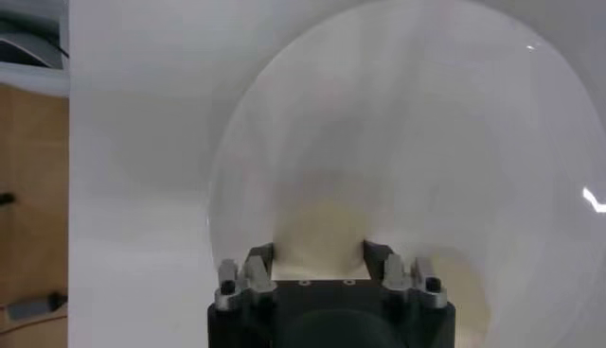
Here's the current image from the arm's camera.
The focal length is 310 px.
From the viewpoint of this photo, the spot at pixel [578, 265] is 26cm away.
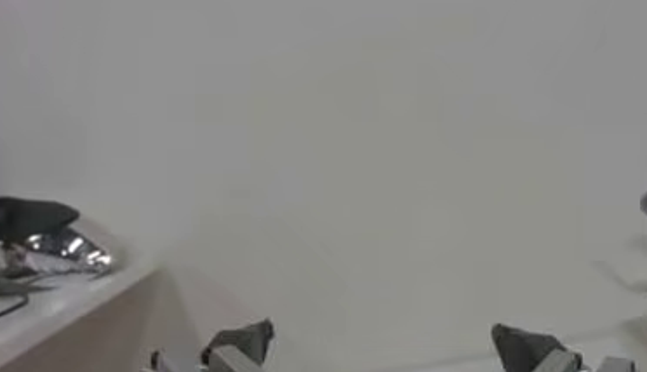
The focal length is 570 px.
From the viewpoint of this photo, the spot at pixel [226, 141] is 73cm away.
